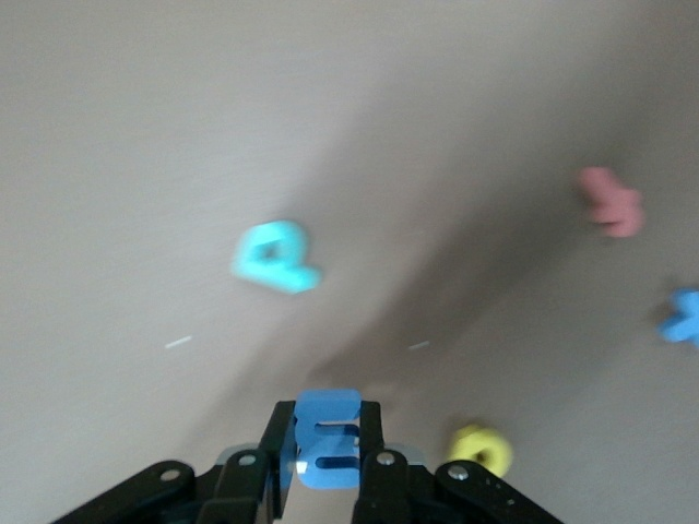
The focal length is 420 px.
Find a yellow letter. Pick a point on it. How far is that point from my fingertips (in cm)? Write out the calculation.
Where the fingertips would meet: pixel (326, 426), depth ≈ 16.4 cm
Yellow letter: pixel (480, 448), depth ≈ 19.7 cm
Forward = object depth - fingertip depth = 19.7 - 16.4 = 3.3 cm
Right of the fingertips ≈ 7.0 cm
Down from the fingertips ≈ 2.3 cm
Total distance = sqrt(forward^2 + right^2 + down^2) = sqrt(3.3^2 + 7.0^2 + 2.3^2) = 8.1 cm
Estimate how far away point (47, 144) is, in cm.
18.0
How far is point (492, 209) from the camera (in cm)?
18.6
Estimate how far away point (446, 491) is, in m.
0.10
